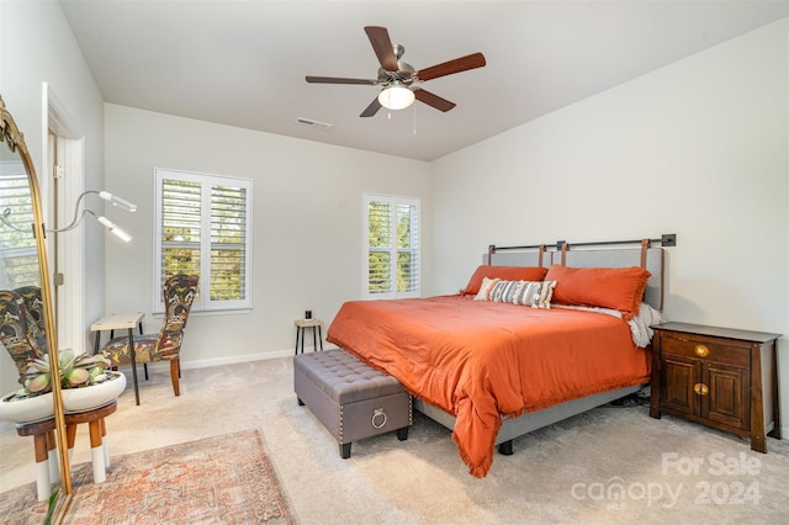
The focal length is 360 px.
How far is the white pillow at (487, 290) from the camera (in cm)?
399.8
